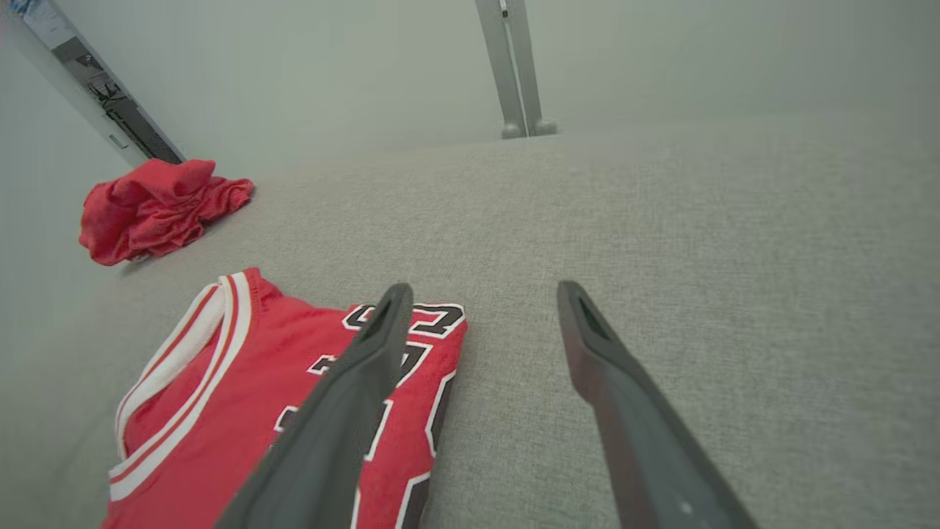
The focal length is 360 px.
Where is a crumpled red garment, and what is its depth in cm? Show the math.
Pixel: (158, 209)
Edge pixels: (143, 163), (182, 247)
Span in pixels = sqrt((182 - 143)^2 + (247 - 163)^2) = 93 px
Real span: about 10.3 cm
Depth = focal length * real span / span in pixels = 360 * 10.3 / 93 = 39.9 cm
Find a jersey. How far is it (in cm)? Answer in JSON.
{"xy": [243, 382], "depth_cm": 20.9}
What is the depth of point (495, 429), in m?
0.18
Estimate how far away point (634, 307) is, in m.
0.20
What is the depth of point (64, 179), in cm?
69.9
